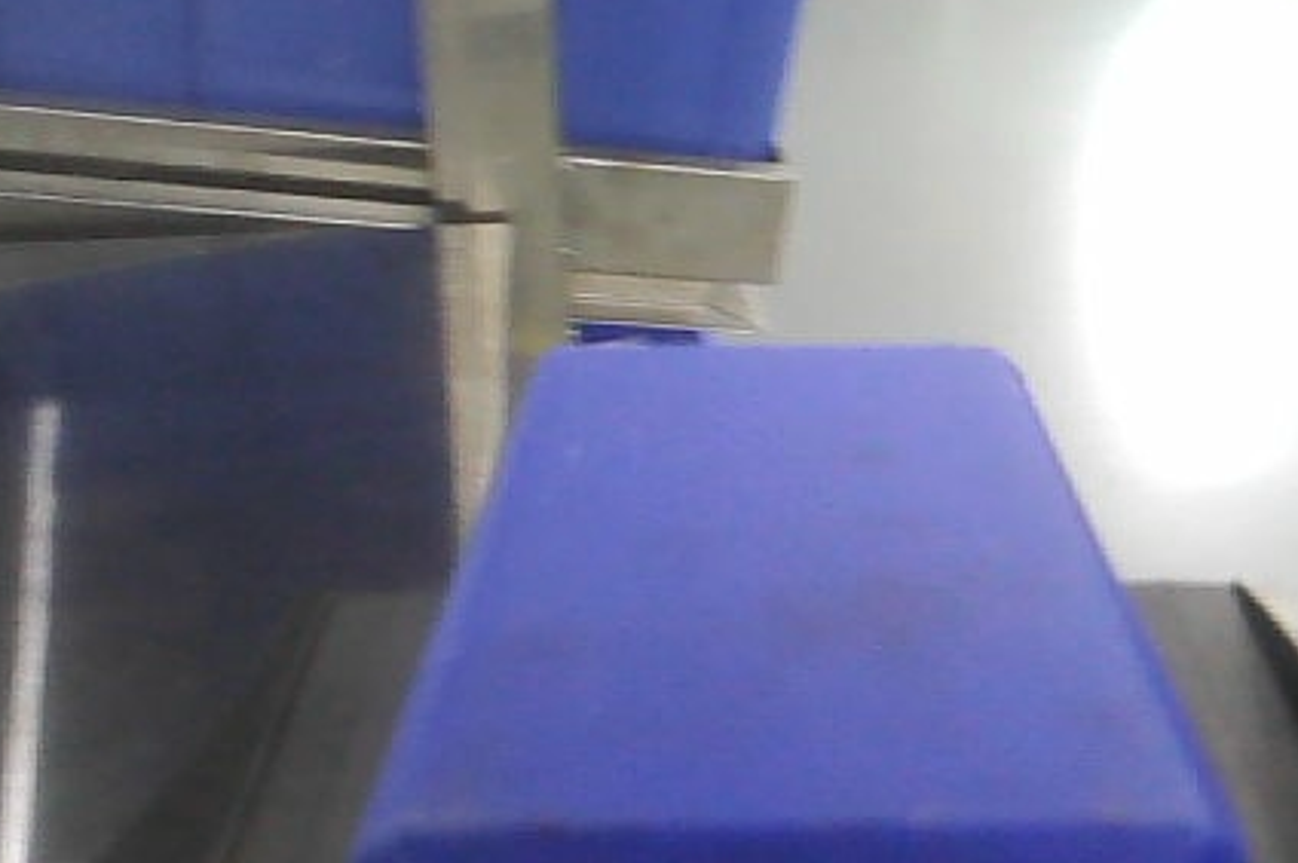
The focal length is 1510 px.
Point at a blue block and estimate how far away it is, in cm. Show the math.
Location: (794, 757)
Edges: (408, 705), (1180, 705)
Size in the image = 1180 - 408 = 772 px
True size: about 4.0 cm
Depth = focal length * true size / size in the image = 1510 * 4.0 / 772 = 7.8 cm
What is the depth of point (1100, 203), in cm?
259.2
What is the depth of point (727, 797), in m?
0.072
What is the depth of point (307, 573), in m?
0.465
